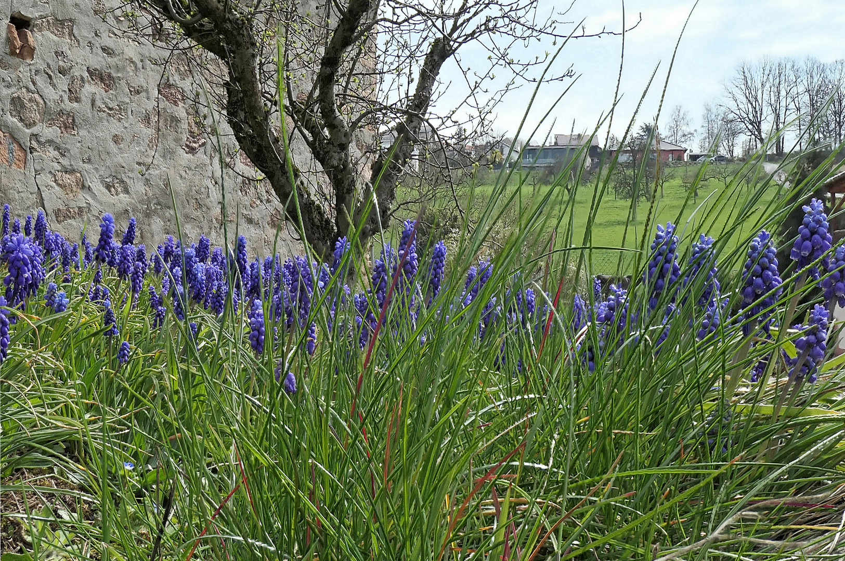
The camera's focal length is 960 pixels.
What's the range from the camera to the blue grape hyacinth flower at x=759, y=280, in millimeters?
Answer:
501 millimeters
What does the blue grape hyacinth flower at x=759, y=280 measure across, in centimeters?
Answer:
2.1 centimeters
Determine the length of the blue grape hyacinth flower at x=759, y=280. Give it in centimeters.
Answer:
5.5 centimeters
